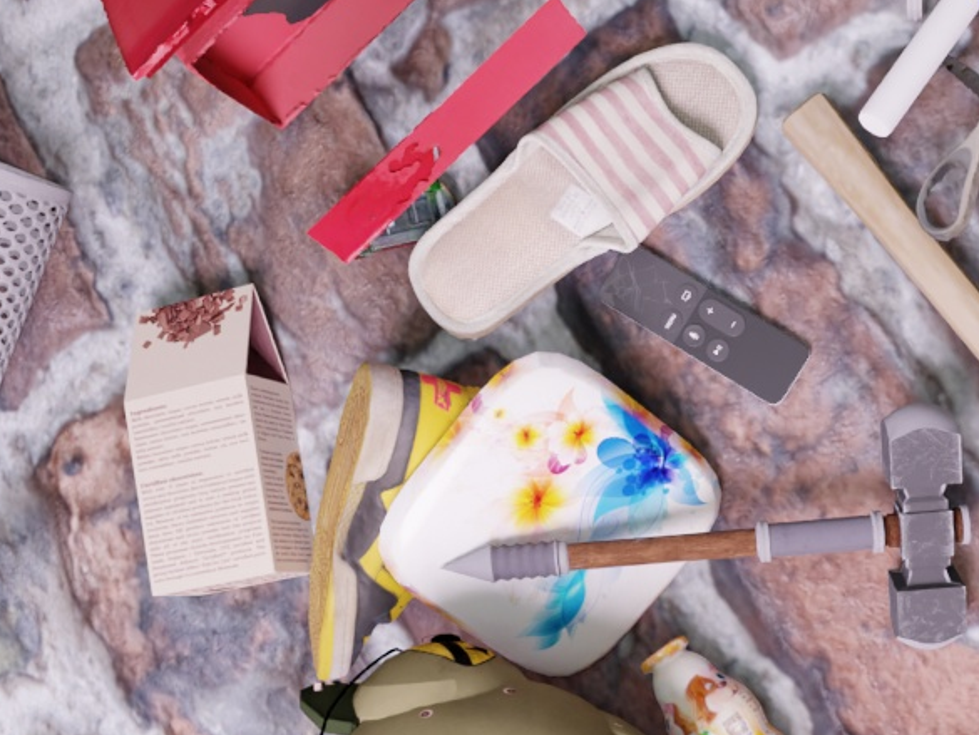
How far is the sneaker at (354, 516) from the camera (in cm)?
103.5
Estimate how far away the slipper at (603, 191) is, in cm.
101.5
